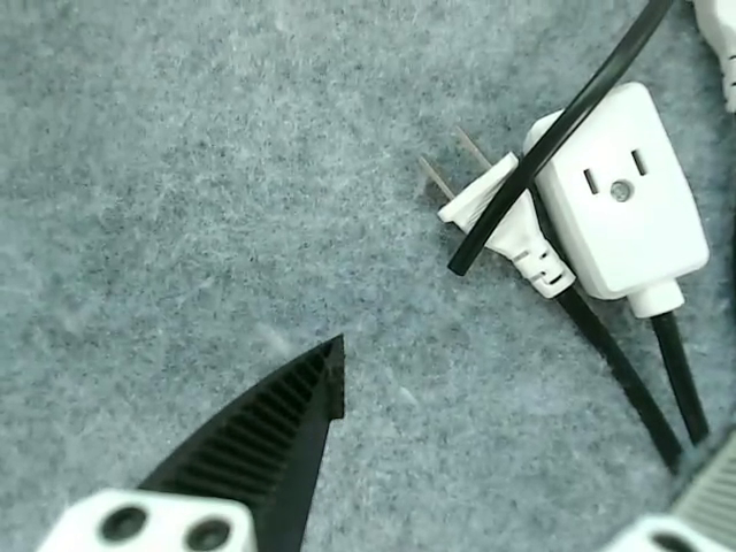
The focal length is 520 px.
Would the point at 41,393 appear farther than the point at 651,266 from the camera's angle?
Yes

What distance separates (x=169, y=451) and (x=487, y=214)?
0.11 m

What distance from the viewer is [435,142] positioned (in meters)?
0.15

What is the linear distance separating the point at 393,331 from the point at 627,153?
0.08 meters

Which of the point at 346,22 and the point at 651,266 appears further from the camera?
the point at 346,22

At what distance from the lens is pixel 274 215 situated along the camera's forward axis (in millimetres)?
154

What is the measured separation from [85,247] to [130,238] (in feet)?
0.05

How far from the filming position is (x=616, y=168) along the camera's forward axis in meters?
0.13

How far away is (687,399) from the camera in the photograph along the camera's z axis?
0.13 meters

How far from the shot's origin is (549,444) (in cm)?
14.5

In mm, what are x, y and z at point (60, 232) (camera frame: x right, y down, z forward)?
(-93, -13, 158)

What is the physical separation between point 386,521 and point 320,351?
0.187 feet

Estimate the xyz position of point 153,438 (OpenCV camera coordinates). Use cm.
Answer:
(-6.3, 4.8, 15.3)

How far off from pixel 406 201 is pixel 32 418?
129 millimetres

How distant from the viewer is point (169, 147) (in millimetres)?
157

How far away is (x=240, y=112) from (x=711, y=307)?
14.5 cm

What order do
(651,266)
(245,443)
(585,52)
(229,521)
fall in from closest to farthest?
(229,521), (245,443), (651,266), (585,52)

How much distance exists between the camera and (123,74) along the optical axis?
160mm

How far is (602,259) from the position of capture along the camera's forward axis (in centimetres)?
12.8

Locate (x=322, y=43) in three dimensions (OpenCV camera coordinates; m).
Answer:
(-0.013, -0.069, 0.155)

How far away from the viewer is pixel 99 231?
0.517 feet

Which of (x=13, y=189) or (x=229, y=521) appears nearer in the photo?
(x=229, y=521)

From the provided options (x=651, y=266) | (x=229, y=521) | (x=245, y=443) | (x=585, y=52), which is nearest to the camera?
(x=229, y=521)
